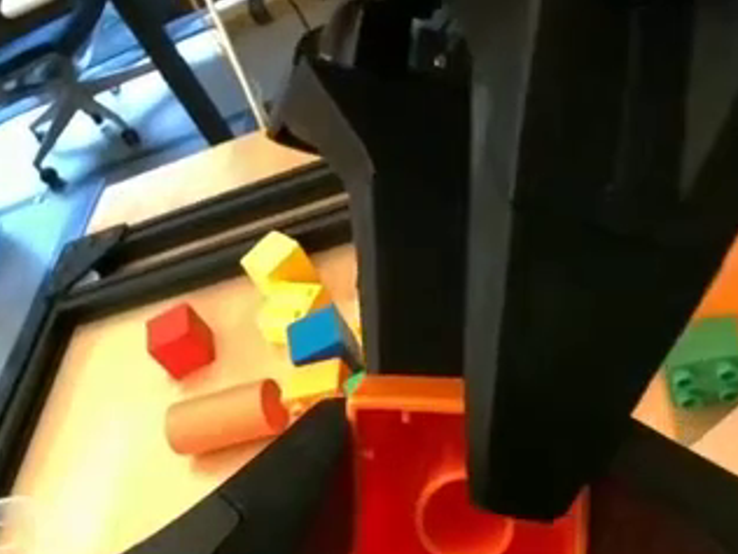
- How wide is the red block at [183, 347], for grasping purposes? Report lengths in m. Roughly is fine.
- About 0.04 meters across.
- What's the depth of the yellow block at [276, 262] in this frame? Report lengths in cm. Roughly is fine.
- The yellow block at [276, 262] sits about 46 centimeters away.
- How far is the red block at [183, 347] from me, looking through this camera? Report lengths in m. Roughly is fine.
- Somewhere near 0.46 meters.
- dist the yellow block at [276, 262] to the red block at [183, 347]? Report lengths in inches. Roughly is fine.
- About 3 inches, straight-line.
